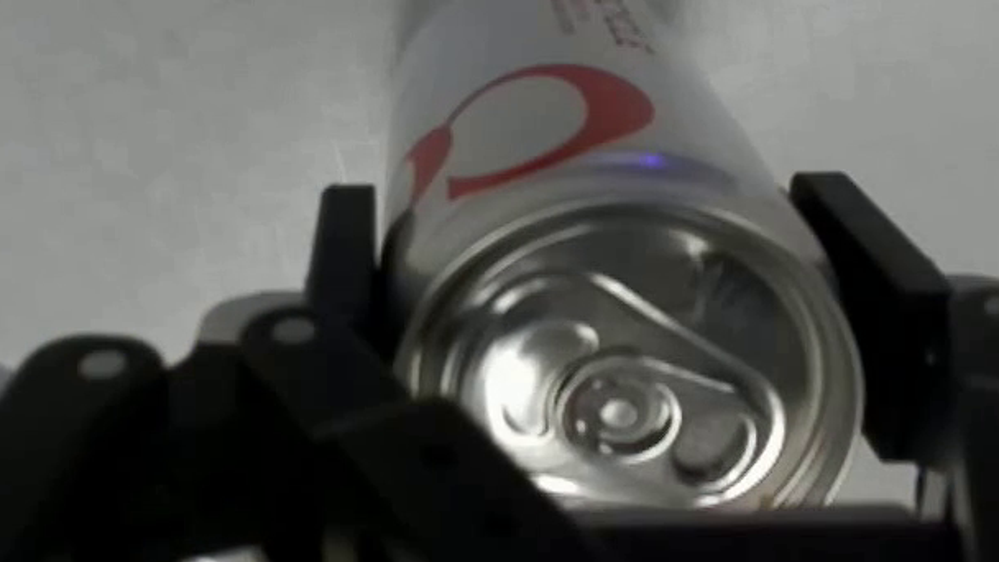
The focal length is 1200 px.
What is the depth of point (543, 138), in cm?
14.9
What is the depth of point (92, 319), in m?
0.264
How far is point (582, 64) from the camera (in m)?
0.170
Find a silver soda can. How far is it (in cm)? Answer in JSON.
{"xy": [612, 296], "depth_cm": 13.6}
